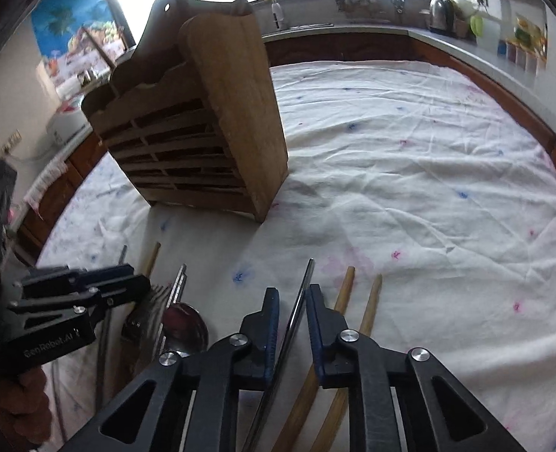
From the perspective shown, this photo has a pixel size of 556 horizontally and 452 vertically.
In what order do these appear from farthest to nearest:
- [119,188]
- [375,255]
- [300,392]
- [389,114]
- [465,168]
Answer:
[119,188], [389,114], [465,168], [375,255], [300,392]

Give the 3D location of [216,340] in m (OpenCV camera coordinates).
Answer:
(-0.036, 0.066, 0.121)

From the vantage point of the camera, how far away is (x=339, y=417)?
0.262 ft

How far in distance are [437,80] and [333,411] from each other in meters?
0.458

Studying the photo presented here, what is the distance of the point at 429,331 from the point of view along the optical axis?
0.306ft

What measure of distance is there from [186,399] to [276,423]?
5.9cm

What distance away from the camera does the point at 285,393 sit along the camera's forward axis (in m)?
0.095

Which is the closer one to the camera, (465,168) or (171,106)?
(171,106)

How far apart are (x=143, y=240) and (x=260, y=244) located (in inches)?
4.61

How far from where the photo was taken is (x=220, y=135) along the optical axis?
0.115m

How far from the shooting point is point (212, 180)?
0.151 meters

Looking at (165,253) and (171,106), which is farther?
(165,253)

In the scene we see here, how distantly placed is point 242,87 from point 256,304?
0.125 meters

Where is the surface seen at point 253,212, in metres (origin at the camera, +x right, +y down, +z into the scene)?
(-0.017, -0.010, 0.163)

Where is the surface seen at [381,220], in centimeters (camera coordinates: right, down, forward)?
(6.8, -0.4, 14.3)

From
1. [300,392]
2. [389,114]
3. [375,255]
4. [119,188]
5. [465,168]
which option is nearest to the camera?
[300,392]

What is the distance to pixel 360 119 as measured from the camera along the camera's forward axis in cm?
22.7

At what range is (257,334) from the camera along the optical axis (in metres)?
0.081

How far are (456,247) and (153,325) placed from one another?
20.7 centimetres

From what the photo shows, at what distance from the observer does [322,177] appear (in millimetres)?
182

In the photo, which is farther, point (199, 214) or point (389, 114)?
point (389, 114)

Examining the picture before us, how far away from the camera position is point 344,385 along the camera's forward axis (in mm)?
61

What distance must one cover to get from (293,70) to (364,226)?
14.36 inches
